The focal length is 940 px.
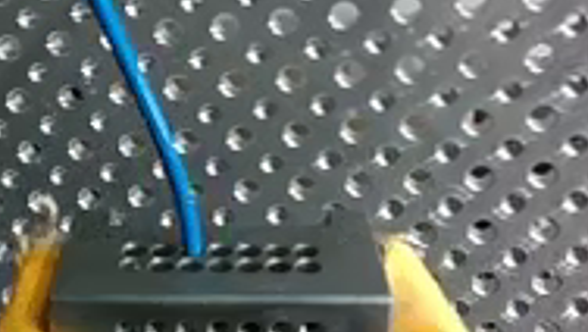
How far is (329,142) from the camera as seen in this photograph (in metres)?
0.328

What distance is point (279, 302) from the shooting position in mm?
112

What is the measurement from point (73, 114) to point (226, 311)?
0.776 feet

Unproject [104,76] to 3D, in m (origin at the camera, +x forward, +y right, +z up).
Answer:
(0.328, -0.067, 0.032)

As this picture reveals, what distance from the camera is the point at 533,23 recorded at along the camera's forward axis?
0.306 metres

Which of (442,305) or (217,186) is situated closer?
(442,305)

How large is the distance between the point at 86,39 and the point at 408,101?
0.113 metres

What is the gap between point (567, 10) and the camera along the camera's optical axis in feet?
0.995

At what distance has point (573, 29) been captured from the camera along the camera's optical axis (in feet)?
1.006

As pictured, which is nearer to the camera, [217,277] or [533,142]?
[217,277]

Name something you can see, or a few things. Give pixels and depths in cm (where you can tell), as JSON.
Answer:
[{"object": "blue cable", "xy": [107, 26]}, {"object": "dark connector block", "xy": [220, 277], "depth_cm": 11.5}]

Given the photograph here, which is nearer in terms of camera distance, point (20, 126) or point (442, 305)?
point (442, 305)

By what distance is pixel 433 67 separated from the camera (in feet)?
1.031

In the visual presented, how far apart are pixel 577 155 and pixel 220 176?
120 mm

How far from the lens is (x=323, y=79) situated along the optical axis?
0.320 meters

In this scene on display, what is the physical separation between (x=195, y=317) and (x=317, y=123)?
0.712 ft

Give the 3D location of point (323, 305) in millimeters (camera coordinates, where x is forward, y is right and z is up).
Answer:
(112, 3, -16)

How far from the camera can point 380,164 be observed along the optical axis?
0.330 m
